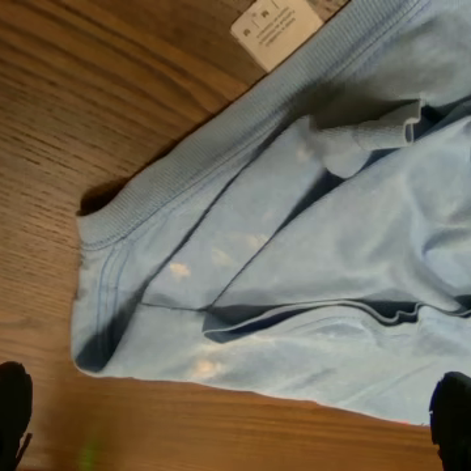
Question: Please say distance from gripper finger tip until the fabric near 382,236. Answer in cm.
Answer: 14.3 cm

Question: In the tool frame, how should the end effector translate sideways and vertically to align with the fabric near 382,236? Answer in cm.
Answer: right: 7.4 cm, down: 2.1 cm

